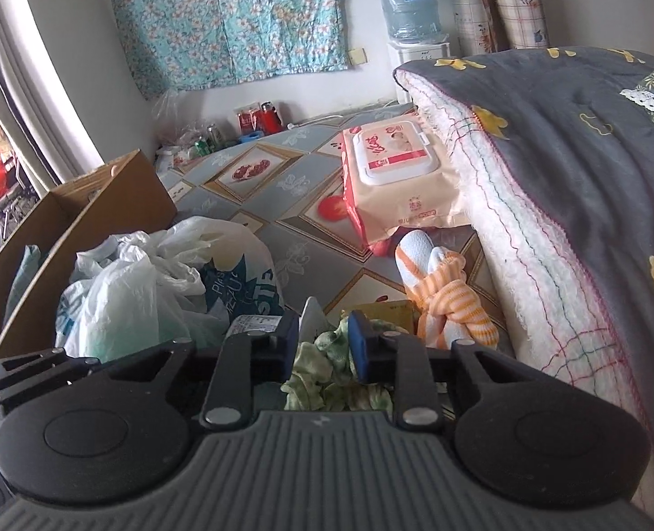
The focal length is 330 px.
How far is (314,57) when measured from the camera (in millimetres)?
1582

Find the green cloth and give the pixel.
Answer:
(317, 368)

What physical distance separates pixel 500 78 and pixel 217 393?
0.507m

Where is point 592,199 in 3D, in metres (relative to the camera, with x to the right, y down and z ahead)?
(0.229, -0.052, 0.218)

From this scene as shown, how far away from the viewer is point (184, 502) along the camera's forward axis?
35 mm

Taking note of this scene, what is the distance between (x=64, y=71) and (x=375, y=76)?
1695 mm

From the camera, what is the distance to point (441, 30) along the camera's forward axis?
49.60 inches

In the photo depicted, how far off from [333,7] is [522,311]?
179.6 cm

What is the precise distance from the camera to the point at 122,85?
1.495 metres

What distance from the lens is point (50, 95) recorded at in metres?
1.087

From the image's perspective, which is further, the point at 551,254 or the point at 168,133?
the point at 168,133

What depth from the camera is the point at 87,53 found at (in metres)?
1.179

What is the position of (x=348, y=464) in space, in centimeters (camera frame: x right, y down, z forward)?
(0.3, 3.1, 4.6)

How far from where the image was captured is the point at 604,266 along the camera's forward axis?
170 millimetres

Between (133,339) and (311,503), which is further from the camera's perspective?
(133,339)

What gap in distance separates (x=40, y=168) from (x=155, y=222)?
159.0 cm

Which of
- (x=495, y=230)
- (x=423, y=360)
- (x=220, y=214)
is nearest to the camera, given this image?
(x=423, y=360)

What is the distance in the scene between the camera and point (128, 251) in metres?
0.252
